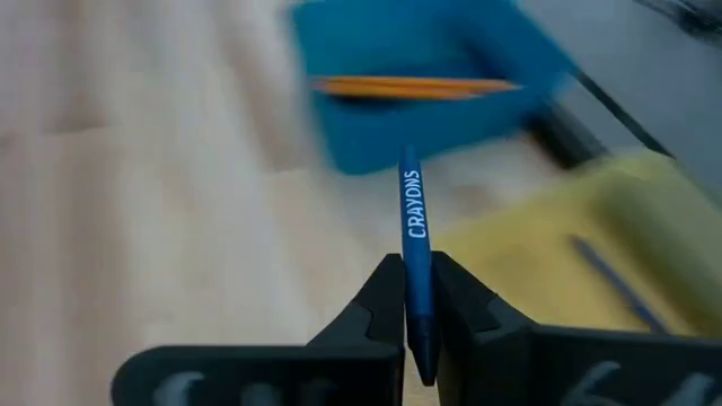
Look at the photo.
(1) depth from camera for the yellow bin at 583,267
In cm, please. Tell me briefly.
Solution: Depth: 25.1 cm.
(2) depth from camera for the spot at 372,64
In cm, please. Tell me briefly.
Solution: Depth: 33.3 cm.
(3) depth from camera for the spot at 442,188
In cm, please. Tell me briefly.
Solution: Depth: 27.6 cm.
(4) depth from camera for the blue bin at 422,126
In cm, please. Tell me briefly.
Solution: Depth: 24.3 cm.
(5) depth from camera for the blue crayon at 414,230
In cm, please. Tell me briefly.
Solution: Depth: 10.1 cm.
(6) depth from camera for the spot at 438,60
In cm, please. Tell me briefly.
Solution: Depth: 35.3 cm.
